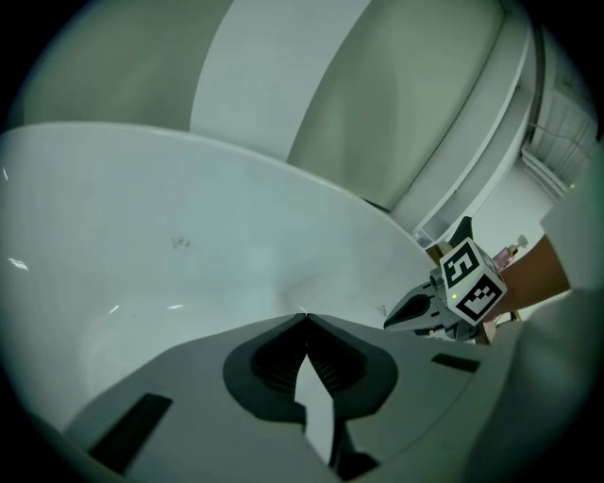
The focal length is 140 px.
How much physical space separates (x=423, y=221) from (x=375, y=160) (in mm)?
480

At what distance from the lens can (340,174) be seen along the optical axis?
22.22 inches

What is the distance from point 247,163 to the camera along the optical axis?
0.233 m

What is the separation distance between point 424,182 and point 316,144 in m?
0.685

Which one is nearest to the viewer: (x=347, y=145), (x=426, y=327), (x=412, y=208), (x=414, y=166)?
(x=426, y=327)

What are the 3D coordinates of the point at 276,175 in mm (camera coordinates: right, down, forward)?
(-52, -133, 268)

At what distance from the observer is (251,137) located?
23.8cm

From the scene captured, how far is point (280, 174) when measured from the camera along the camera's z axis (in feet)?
0.875

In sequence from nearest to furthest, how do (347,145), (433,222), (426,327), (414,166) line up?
(426,327)
(347,145)
(414,166)
(433,222)

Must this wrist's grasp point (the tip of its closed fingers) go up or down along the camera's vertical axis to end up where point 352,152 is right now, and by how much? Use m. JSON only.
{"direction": "up", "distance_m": 0.412}

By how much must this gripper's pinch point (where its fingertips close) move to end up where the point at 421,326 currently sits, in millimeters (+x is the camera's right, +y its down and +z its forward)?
(157, 65, 38)

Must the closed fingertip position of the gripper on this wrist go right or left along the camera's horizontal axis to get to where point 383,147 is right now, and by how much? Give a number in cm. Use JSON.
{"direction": "right", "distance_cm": 33.9}

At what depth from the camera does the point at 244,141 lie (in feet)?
0.783

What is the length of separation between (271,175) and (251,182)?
0.041 meters

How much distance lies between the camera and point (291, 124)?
0.244 m

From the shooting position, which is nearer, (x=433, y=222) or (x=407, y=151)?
(x=407, y=151)

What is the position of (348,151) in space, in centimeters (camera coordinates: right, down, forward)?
(17.7, -35.6, 48.8)

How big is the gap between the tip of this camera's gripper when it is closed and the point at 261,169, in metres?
0.253

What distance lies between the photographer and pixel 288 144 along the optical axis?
0.274 m

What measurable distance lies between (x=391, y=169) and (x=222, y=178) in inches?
29.13

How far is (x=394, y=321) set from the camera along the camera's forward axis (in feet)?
0.627

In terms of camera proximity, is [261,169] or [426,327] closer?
[426,327]

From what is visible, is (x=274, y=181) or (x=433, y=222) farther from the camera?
(x=433, y=222)

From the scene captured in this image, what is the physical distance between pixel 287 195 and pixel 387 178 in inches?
24.50

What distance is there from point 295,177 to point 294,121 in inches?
4.76

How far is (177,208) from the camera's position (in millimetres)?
225

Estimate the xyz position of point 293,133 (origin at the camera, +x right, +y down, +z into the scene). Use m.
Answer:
(-0.020, -0.231, 0.259)
